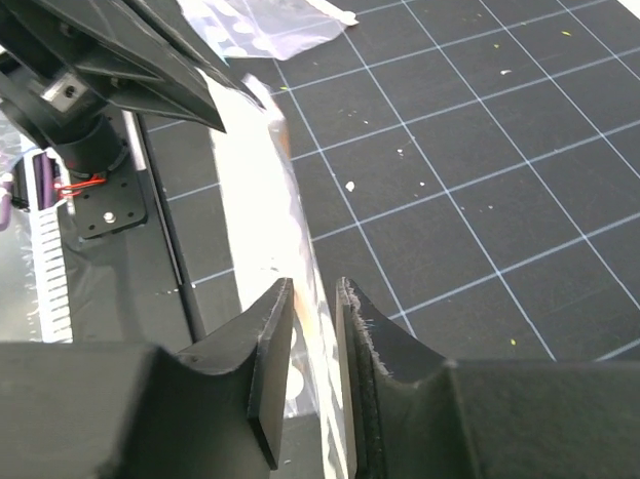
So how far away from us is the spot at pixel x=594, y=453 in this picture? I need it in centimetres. 3.6
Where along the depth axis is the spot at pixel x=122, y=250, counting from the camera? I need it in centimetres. 40.5
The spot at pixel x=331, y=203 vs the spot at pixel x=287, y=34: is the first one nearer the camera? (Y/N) Y
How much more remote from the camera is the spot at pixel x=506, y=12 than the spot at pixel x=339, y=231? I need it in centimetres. 15.1
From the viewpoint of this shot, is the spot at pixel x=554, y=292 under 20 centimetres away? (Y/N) N
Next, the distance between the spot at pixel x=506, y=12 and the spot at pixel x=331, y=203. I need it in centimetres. 40.8
